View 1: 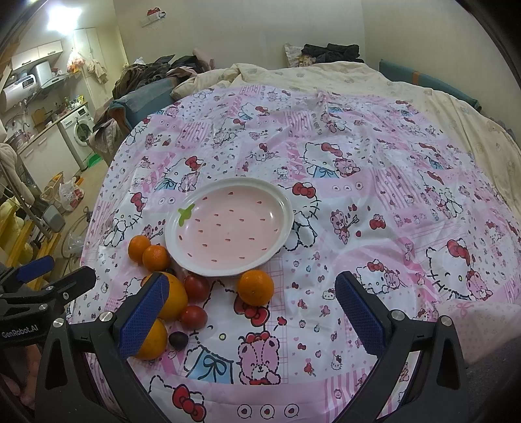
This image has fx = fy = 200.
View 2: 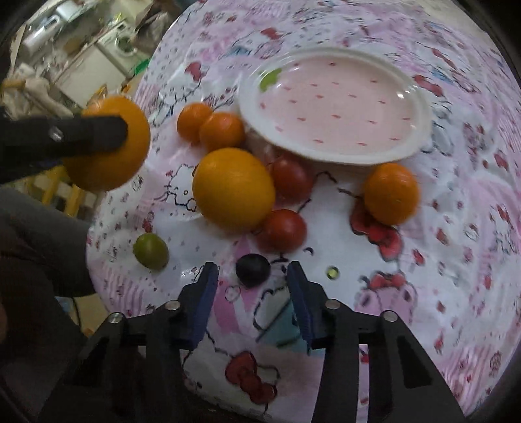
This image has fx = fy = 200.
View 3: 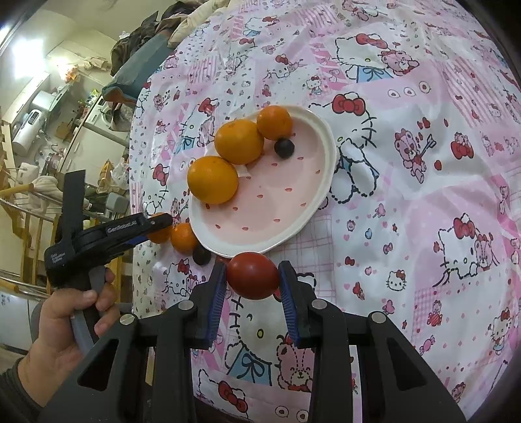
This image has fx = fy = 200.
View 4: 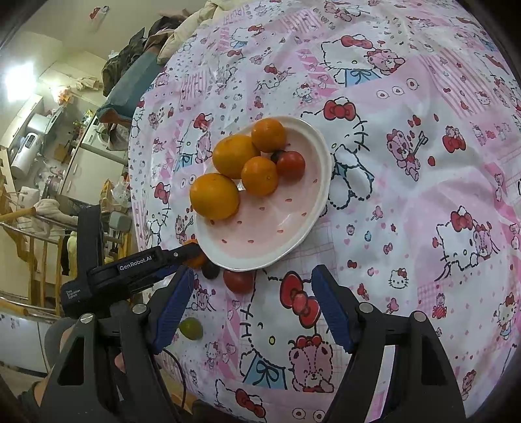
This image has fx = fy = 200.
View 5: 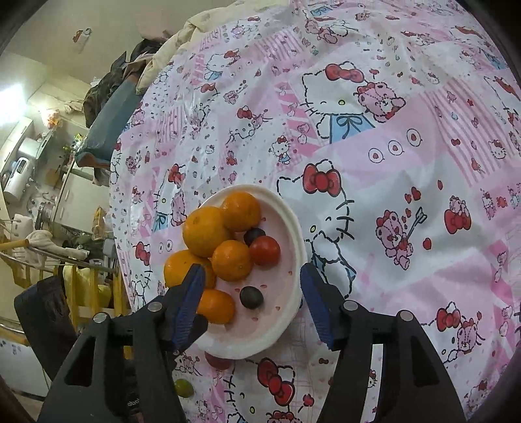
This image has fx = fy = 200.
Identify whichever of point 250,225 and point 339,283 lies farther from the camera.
point 250,225
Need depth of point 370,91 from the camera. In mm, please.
162
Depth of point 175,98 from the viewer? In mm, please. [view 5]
449
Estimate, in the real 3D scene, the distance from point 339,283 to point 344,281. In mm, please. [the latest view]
5
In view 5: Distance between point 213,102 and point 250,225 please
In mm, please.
268
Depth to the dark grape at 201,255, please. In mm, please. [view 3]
245
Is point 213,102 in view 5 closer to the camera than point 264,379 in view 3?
No.
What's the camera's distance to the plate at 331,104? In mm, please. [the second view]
177
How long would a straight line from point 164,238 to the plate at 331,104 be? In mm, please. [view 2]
216
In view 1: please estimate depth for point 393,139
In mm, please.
413
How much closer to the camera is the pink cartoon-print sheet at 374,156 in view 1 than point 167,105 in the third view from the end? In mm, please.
74
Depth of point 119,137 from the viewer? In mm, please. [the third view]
2099
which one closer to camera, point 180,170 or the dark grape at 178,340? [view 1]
dark grape at 178,340
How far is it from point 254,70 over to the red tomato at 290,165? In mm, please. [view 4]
245
